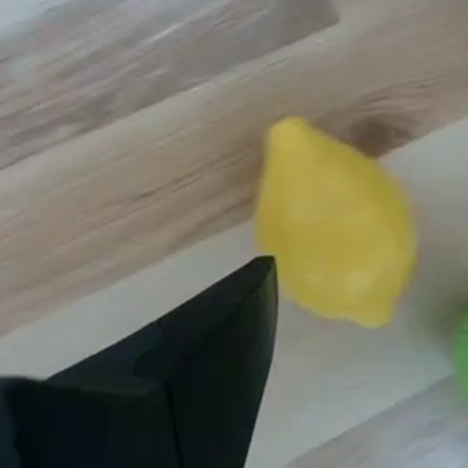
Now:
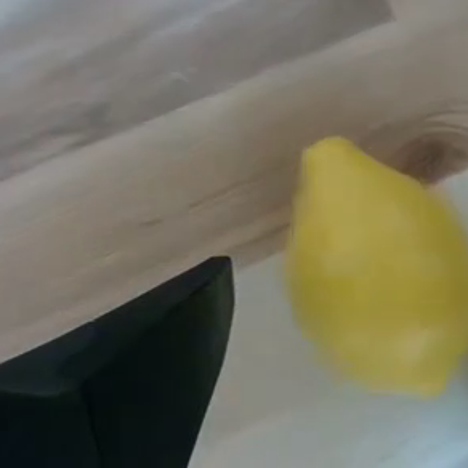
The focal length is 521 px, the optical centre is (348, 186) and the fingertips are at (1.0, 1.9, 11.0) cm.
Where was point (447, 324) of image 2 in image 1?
[389, 271]
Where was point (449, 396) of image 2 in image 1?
[392, 327]
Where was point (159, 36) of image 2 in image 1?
[148, 41]
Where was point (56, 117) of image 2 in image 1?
[63, 109]
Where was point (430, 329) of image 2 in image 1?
[375, 275]
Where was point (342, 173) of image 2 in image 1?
[301, 149]
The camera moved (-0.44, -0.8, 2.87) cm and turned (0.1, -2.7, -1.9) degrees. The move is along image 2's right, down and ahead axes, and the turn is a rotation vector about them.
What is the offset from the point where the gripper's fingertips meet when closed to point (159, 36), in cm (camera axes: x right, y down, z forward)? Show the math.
Same point in image 1: (148, 41)
Lens distortion: small
Corrected for the turn = (148, 41) rotated by (-0.1, 2.7, 1.9) degrees = (181, 38)
Shift in x = 181 - 159 = 22 px
Pixels from centre = 181 - 348 = -167 px
Depth = (focal length * move right - pixels from centre * move ahead) / shift = (521 * (-0.44) - (-167) * 2.87) / 22 = (-229.24 - (-479.29)) / 22 = 250.05 / 22 = 11.4 cm
Right of the camera = (x - centre x) * depth / focal length = (159 - 348) * 11.4 / 521 = -4.1 cm
Down from the camera = (y - centre y) * depth / focal length = (36 - 186) * 11.4 / 521 = -3.3 cm
From the fingertips = (right, down, depth) - fingertips = (-4.1, -3.3, 11.4) - (1.0, 1.9, 11.0) = (-5.1, -5.2, 0.4) cm
Is that point where the fingertips would close? no
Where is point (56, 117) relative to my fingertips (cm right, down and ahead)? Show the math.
Same point in image 1: (63, 109)
Lens distortion: small
Corrected for the turn = (63, 109) rotated by (-0.1, 2.7, 1.9) degrees = (97, 103)
Shift in x = 97 - 56 = 41 px
Pixels from centre = 97 - 348 = -251 px
Depth = (focal length * move right - pixels from centre * move ahead) / shift = (521 * (-0.44) - (-251) * 2.87) / 41 = (-229.24 - (-720.37)) / 41 = 491.13 / 41 = 12.0 cm
Right of the camera = (x - centre x) * depth / focal length = (56 - 348) * 12.0 / 521 = -6.7 cm
Down from the camera = (y - centre y) * depth / focal length = (117 - 186) * 12.0 / 521 = -1.6 cm
From the fingertips = (right, down, depth) - fingertips = (-6.7, -1.6, 12.0) - (1.0, 1.9, 11.0) = (-7.7, -3.5, 1.0) cm
Is that point where the fingertips would close? no
